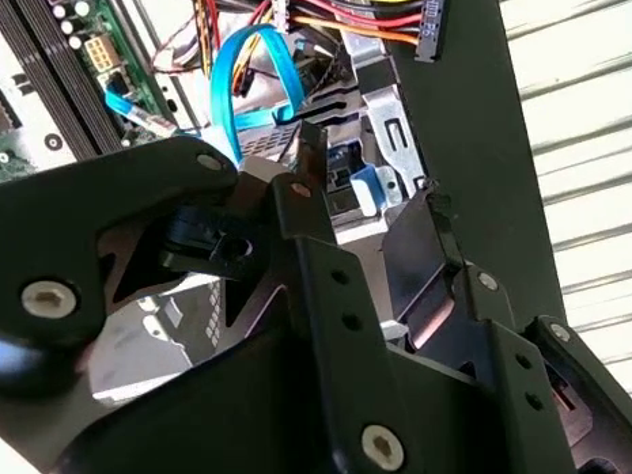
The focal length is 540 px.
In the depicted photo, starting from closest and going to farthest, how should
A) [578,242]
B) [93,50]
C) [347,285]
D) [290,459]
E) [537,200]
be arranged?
[290,459] → [347,285] → [537,200] → [93,50] → [578,242]

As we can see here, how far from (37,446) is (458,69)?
0.531 feet

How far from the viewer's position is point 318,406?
0.068 metres

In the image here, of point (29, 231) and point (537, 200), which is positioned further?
point (537, 200)

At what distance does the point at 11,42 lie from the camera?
34.4 cm

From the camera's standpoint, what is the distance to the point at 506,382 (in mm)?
87

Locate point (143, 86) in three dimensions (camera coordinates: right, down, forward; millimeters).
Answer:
(-115, -101, 358)

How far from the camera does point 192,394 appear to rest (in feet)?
0.221

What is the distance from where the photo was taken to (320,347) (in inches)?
2.94

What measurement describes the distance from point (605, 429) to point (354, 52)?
13.7 centimetres

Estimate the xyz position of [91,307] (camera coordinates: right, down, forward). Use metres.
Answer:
(-0.028, 0.009, 0.068)

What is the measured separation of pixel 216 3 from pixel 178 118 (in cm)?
10.6

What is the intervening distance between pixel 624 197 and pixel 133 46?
35.9cm

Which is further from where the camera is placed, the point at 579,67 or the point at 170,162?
the point at 579,67

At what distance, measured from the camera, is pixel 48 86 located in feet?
1.169

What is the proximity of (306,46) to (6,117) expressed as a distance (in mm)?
216

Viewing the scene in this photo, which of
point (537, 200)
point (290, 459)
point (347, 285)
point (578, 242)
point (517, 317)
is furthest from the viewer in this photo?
point (578, 242)

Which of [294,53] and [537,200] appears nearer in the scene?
[537,200]

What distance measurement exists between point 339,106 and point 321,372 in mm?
225

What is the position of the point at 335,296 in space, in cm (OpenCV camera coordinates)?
(0.3, 0.9, 8.4)

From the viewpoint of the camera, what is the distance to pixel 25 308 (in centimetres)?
6.4

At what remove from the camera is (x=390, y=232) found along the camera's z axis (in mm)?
161

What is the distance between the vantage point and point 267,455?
65 millimetres
